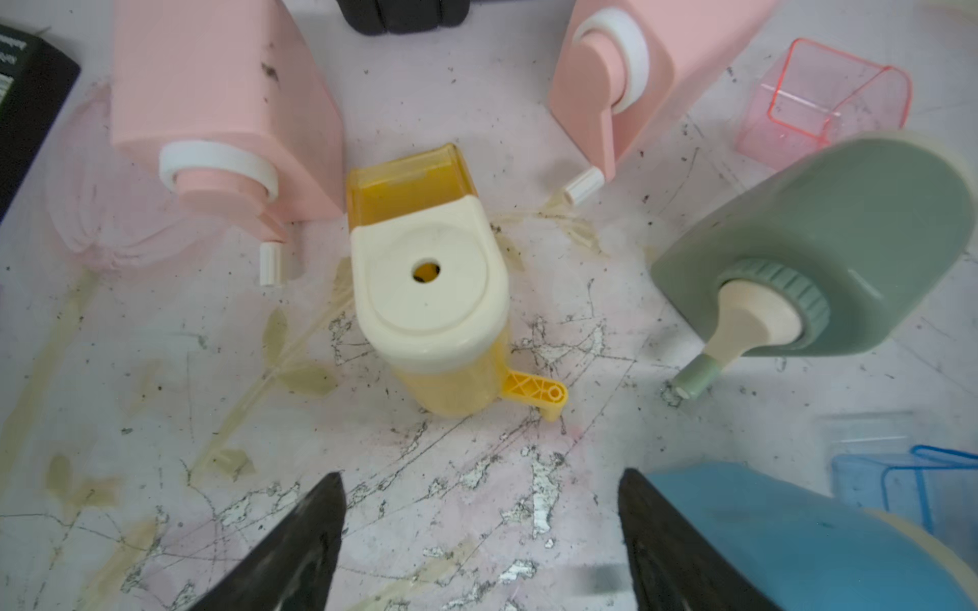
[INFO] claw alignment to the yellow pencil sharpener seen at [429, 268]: left by 2 centimeters / up by 5 centimeters
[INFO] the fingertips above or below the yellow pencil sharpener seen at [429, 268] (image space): below
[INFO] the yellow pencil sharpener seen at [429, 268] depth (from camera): 11 centimeters
